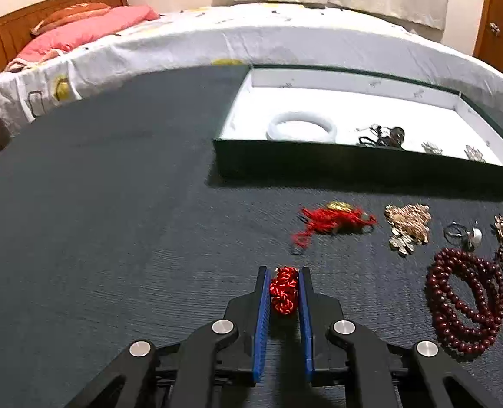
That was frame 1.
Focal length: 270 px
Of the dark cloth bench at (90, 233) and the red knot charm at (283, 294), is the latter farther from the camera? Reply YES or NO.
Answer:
NO.
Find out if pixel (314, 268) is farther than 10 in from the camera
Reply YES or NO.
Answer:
NO.
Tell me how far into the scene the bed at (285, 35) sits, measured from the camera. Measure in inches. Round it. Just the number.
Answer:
20
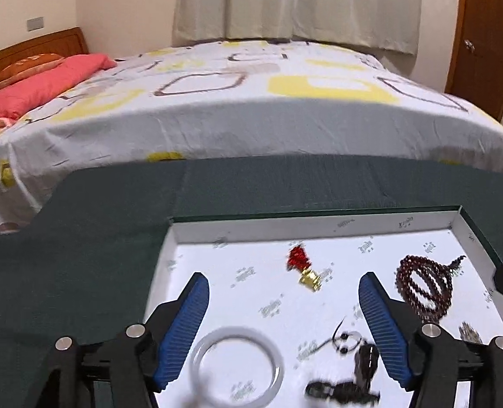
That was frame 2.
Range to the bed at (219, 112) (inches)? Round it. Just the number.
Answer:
18
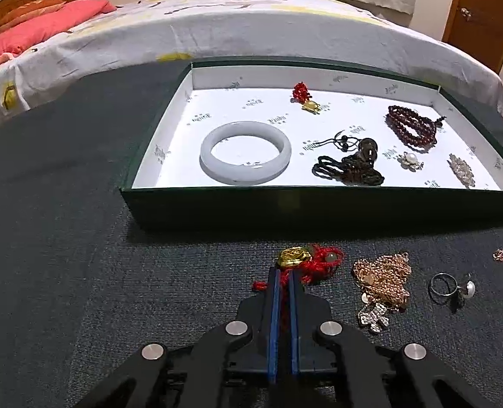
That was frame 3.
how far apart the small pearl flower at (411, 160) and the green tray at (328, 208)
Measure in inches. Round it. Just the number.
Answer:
5
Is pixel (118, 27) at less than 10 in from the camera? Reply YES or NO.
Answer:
NO.
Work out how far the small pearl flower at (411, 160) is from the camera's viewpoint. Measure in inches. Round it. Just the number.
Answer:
8
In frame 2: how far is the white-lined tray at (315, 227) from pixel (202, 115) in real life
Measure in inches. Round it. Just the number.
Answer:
12
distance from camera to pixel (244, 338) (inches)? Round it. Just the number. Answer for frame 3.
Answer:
3
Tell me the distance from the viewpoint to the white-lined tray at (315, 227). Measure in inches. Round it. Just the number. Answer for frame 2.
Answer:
10
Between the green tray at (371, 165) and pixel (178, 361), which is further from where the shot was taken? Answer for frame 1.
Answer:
green tray at (371, 165)
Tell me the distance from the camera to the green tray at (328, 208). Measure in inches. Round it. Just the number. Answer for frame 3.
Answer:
6
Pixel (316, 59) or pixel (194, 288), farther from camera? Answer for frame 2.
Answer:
pixel (316, 59)
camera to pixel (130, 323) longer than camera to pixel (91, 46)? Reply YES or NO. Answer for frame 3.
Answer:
NO.
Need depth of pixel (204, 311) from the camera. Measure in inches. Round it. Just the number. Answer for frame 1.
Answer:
5
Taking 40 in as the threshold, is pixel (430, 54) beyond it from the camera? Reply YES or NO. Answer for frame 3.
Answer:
NO.
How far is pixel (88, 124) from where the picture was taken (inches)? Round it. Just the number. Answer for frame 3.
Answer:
10
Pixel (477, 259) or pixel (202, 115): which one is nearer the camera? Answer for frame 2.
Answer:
pixel (477, 259)
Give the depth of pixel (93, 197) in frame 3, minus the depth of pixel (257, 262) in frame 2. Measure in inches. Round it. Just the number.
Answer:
-3
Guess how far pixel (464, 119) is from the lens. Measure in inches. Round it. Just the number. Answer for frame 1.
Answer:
11
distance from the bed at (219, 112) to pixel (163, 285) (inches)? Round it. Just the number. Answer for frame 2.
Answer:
13
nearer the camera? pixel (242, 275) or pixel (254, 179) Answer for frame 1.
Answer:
pixel (242, 275)
